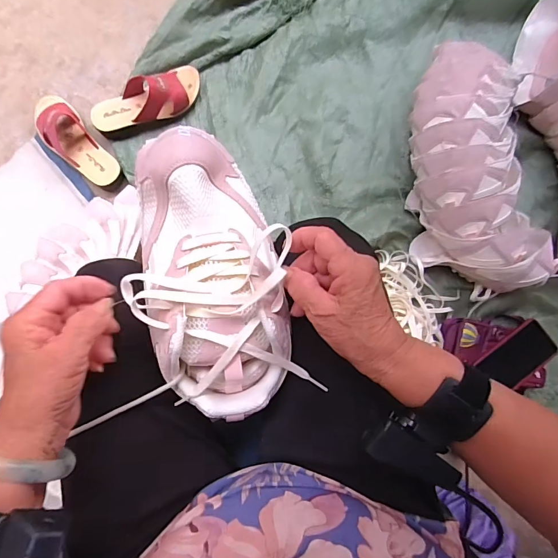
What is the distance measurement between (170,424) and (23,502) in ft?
0.43

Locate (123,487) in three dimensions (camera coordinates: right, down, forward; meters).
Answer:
(-0.133, 0.179, 0.310)

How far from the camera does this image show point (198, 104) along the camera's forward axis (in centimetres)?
80.9

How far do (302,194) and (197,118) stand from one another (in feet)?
0.89

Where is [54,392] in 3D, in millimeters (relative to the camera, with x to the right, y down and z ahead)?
(-145, 73, 238)

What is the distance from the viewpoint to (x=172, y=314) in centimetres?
29.7

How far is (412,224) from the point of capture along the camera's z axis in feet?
2.54

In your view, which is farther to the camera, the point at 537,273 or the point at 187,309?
the point at 537,273

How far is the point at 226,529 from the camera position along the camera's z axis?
277 millimetres

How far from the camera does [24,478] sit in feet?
0.73

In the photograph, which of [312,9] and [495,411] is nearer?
[495,411]

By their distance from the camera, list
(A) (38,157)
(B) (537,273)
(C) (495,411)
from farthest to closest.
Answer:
1. (A) (38,157)
2. (B) (537,273)
3. (C) (495,411)

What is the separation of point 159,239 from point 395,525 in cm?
30.3

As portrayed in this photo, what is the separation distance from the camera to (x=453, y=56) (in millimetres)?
733

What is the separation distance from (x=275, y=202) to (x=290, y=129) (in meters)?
0.16

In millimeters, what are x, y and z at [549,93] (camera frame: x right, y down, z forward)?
(495, -338, 754)

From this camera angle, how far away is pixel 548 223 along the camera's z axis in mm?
807

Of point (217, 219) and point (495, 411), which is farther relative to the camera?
point (217, 219)

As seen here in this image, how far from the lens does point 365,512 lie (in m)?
0.29

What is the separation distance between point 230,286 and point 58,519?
0.623 ft

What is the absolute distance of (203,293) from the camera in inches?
12.03

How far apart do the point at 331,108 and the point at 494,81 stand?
0.28 m

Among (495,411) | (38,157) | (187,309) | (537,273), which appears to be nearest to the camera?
(495,411)
